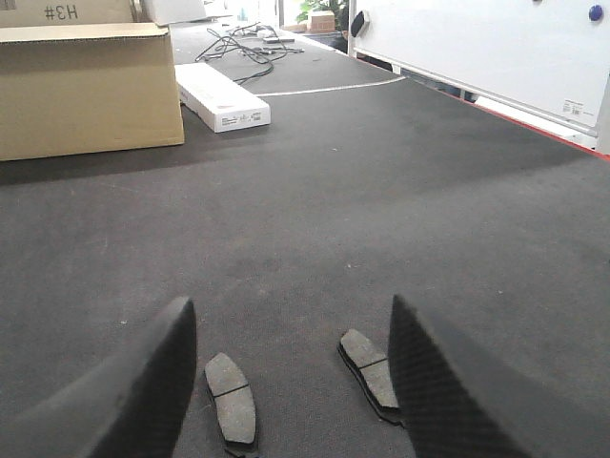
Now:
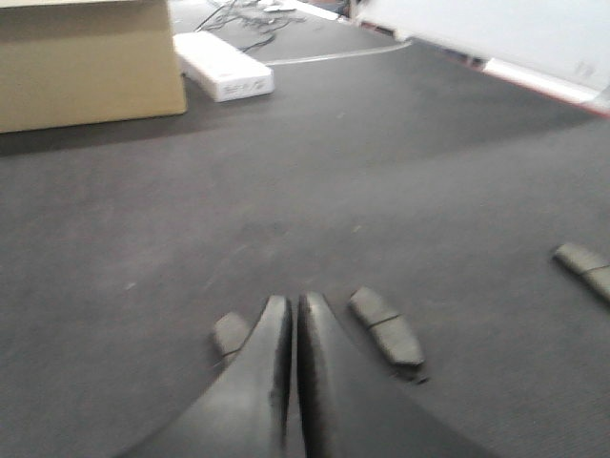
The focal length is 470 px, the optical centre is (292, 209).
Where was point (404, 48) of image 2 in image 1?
[398, 81]
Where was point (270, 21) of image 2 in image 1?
[269, 51]
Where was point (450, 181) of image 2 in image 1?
[440, 219]
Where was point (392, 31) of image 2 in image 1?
[388, 64]
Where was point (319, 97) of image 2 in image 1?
[315, 130]
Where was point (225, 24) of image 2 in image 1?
[225, 53]
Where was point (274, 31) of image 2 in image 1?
[272, 62]
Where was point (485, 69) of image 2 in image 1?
[477, 103]
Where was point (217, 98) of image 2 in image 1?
[216, 129]
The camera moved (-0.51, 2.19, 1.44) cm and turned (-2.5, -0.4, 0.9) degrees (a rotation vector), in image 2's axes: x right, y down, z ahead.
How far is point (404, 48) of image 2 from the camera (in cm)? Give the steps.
Match in image 1: (398, 81)
Lens distortion: small
Without the rotation = (398, 81) rotated by (2.5, 0.4, -0.9) degrees = (401, 57)
Parallax in y = 57 - 48 = 9 px, too small to triangulate
Depth by eye ≈ 146.7 cm
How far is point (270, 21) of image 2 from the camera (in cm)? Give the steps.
Match in image 1: (269, 51)
Lens distortion: small
Without the rotation = (269, 51) rotated by (2.5, 0.4, -0.9) degrees = (269, 28)
Parallax in y = 28 - 21 = 7 px, too small to triangulate
Depth by eye ≈ 199.3 cm
